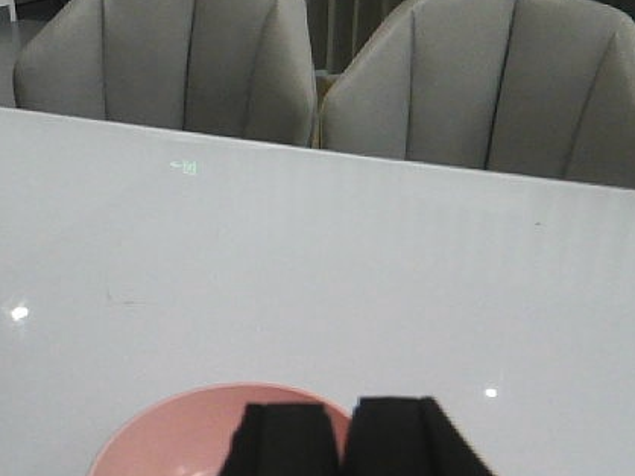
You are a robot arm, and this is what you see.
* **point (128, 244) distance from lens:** 66.3 centimetres
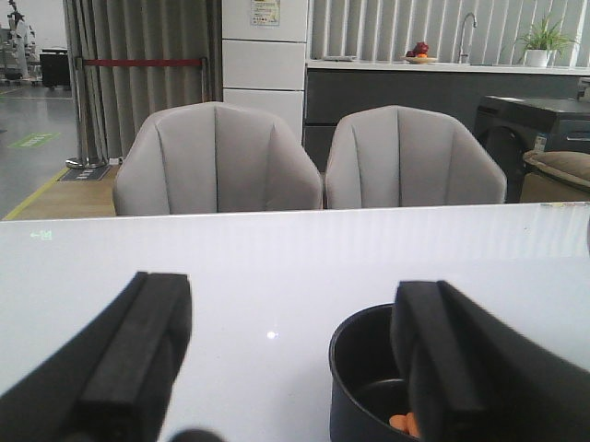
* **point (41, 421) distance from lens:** 6.1 centimetres
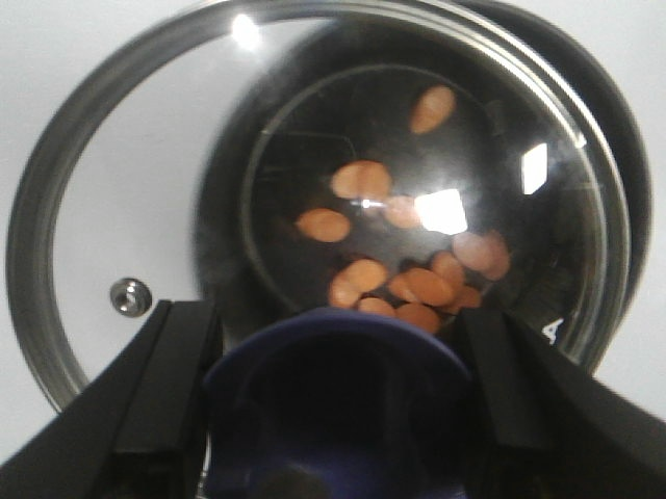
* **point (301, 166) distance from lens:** 26.0 centimetres
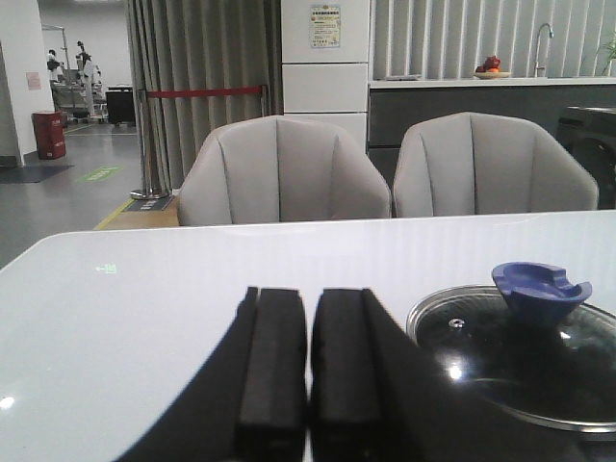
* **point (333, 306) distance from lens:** 10.6 centimetres
